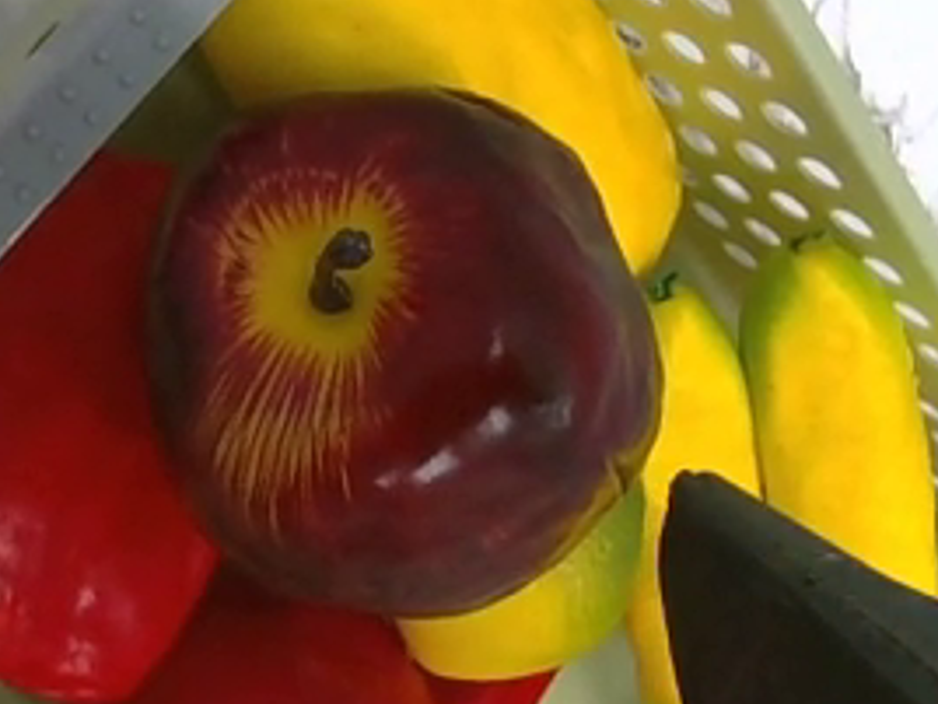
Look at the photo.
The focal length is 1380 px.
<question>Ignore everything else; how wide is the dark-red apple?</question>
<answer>6 cm</answer>
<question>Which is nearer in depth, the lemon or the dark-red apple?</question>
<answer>The dark-red apple</answer>
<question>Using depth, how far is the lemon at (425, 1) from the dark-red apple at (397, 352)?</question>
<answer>7 cm</answer>
